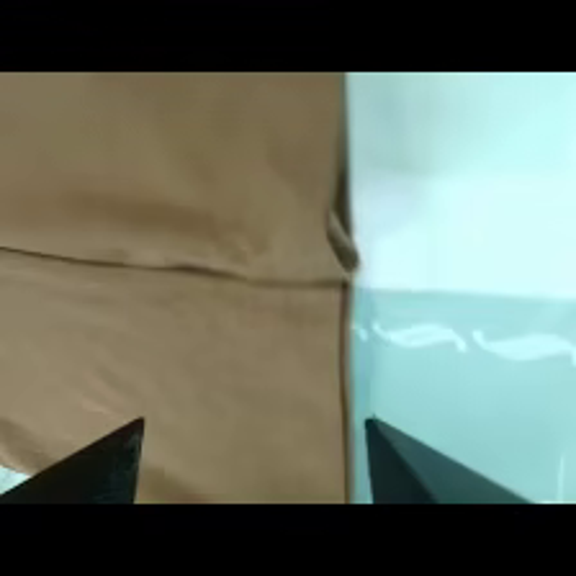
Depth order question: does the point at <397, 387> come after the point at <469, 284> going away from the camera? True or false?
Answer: true
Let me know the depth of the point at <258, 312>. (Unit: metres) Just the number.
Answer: 0.26
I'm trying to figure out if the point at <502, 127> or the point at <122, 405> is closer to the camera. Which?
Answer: point at <502, 127>
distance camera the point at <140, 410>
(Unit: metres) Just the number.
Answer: 0.34
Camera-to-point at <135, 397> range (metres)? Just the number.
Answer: 0.34
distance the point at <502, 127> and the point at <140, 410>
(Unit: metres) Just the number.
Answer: 0.24
